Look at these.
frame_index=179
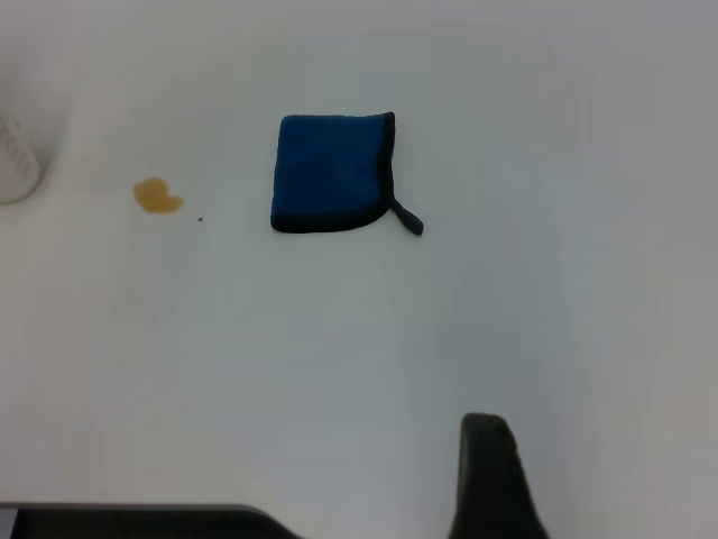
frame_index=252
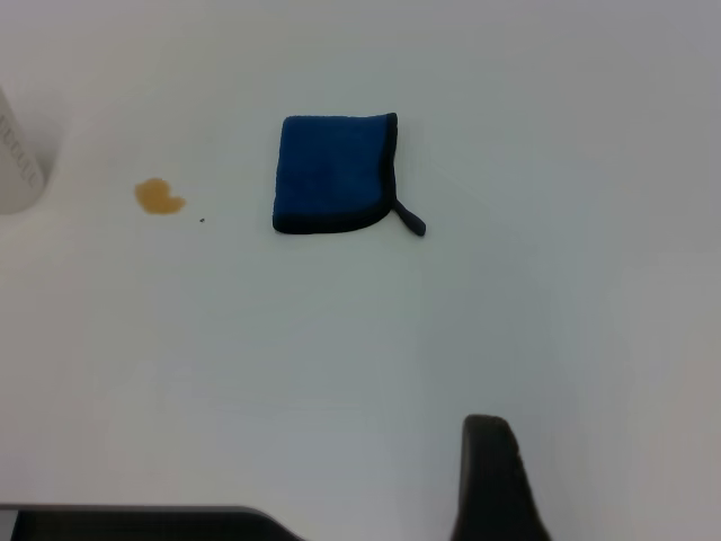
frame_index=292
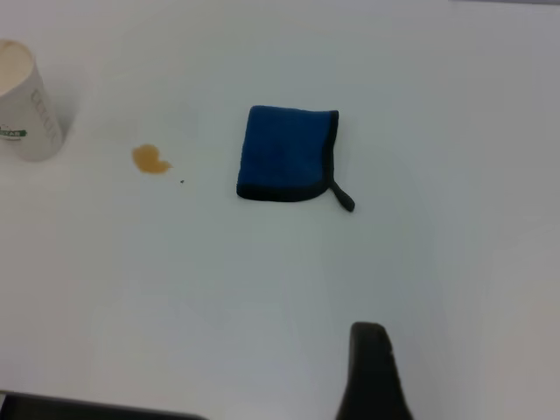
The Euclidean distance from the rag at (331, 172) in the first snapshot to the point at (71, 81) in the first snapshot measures 30.9cm.
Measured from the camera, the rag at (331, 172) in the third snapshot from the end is 60.2cm away.
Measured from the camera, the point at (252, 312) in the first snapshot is 54.8cm away.
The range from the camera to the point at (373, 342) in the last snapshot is 11.4cm.
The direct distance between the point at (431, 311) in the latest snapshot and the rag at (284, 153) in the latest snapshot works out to 23.1cm.
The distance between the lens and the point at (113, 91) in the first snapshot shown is 69.4cm.
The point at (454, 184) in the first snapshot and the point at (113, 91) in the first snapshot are 35.9cm apart.
